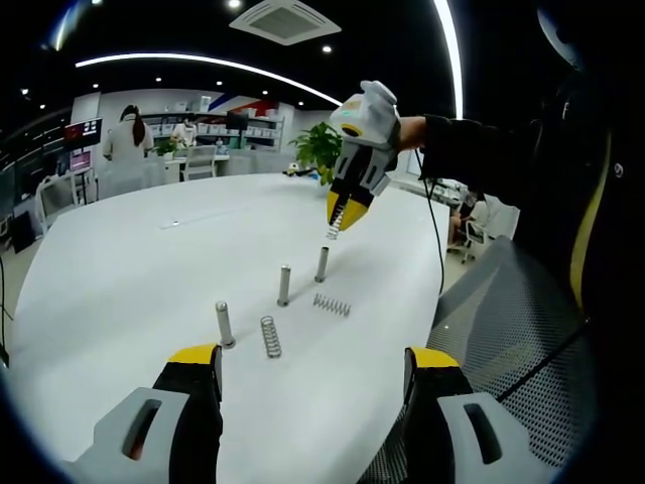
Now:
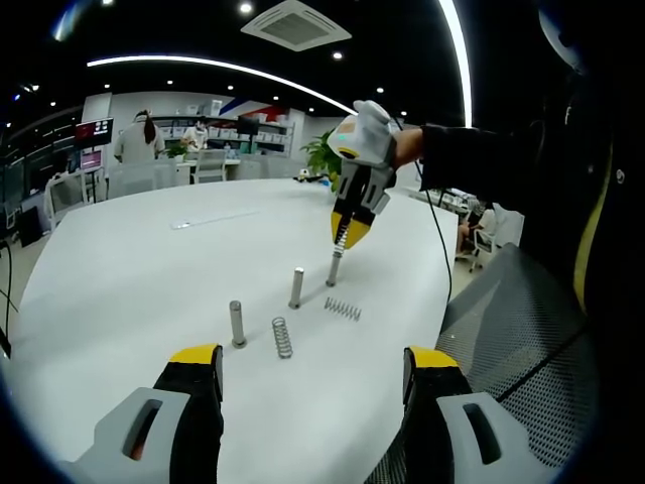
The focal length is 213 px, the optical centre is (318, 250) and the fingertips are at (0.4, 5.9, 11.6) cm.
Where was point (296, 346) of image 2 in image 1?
[285, 345]
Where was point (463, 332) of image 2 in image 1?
[455, 327]
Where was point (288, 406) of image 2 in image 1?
[279, 406]
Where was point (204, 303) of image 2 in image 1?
[192, 303]
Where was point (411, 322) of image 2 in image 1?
[404, 317]
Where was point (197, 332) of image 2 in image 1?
[186, 333]
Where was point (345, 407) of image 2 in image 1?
[337, 406]
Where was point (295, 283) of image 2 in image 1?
[283, 281]
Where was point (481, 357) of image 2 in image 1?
[474, 353]
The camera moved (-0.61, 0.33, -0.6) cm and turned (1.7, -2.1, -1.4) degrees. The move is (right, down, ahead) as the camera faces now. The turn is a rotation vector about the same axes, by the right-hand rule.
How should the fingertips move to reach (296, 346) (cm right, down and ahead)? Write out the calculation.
Match in image 1: (285, 345)
Lens distortion: small
With the camera's turn undone = (285, 345) rotated by (-1.7, 2.1, 1.4) degrees = (290, 351)
Parallax in x = 290 − 296 = -6 px, too small to triangulate
Depth by eye ≈ 22.1 cm
Right of the camera ≈ -2.4 cm
Down from the camera ≈ 10.8 cm
Offset = (right, down, depth) − fingertips = (-2.4, 10.8, 22.1) − (0.4, 5.9, 11.6) = (-2.8, 4.9, 10.5) cm
Between the fingers? no
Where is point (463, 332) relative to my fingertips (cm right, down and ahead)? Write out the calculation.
Match in image 1: (455, 327)
Lens distortion: too large to triangulate
Depth by eye ≈ 23.8 cm
Right of the camera ≈ 20.8 cm
Down from the camera ≈ 11.8 cm
Offset = (right, down, depth) − fingertips = (20.8, 11.8, 23.8) − (0.4, 5.9, 11.6) = (20.4, 5.9, 12.2) cm
Between the fingers? no
